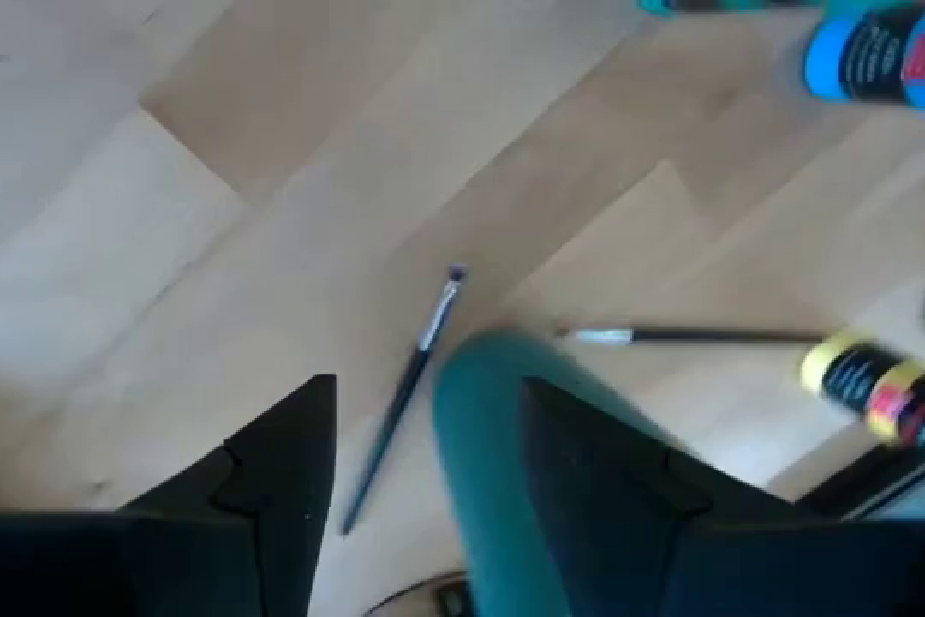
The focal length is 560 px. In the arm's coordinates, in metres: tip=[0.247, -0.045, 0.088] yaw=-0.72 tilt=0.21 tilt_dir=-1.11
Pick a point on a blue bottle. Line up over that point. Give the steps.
Blue bottle: pixel (872, 55)
Where the gripper would land: (355, 236)
Offset right in the picture: about 0.166 m
Offset up in the picture: about 0.059 m
Picture right, in the arm's axes = (cos(yaw), sin(yaw)) = (cos(-0.72), sin(-0.72)) = (0.752, -0.659)
Picture up, in the arm's axes = (-sin(yaw), cos(yaw)) = (0.659, 0.752)
Move = offset right * picture right + offset up * picture up = 0.166 * (0.752, -0.659) + 0.059 * (0.659, 0.752) = (0.164, -0.065) m
Goal = tip + move = (0.247, -0.045) + (0.164, -0.065) = (0.411, -0.110) m
Length of the move = sqrt(0.164^2 + (-0.065)^2) = 0.176 m
Lined up before moving (within 0.02 m)? 0.176 >= 0.02, so no
